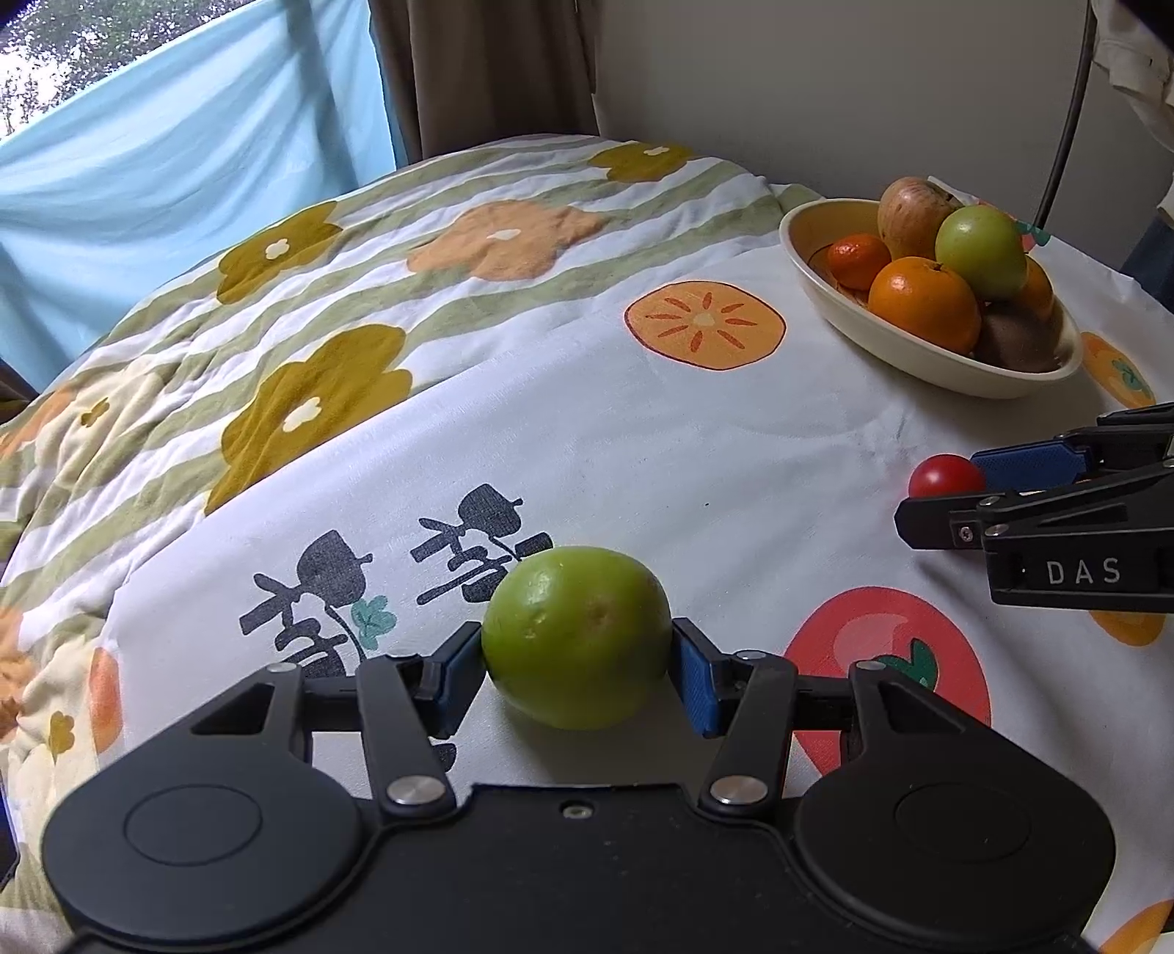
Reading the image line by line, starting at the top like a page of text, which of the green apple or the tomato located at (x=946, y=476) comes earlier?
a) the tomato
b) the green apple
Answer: a)
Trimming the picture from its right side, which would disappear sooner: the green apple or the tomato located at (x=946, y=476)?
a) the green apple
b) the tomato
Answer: b)
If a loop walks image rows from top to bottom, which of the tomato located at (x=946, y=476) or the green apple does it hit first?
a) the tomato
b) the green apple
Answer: a)
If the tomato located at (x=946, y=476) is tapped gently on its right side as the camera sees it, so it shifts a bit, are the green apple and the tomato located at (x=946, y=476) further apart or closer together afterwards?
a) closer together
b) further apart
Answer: a)
